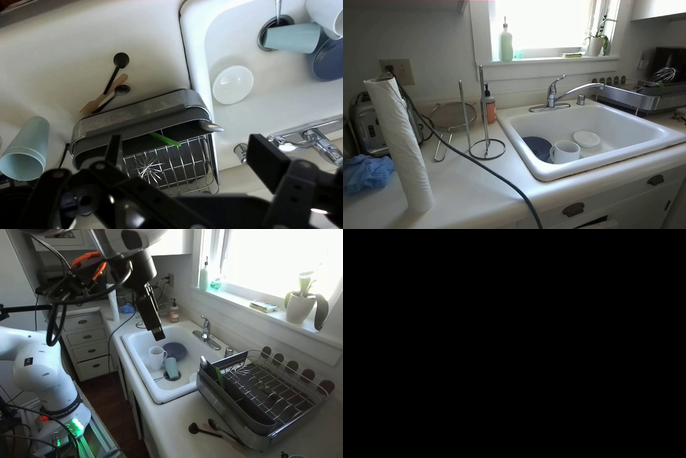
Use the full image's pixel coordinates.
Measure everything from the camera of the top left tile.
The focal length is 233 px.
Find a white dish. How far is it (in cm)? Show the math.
Position in the image: (233, 83)
Edge pixels: (217, 100), (248, 69)
Apparent size = √((248 - 217)² + (100 - 69)²) = 44 px
True size ≈ 13.9 cm
Depth = focal length · true size / apparent size = 233 · 13.9 / 44 = 73.6 cm
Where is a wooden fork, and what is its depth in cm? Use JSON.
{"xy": [104, 95], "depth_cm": 57.0}
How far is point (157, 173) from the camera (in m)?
0.691
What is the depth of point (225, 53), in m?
0.733
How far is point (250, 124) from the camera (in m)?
0.769
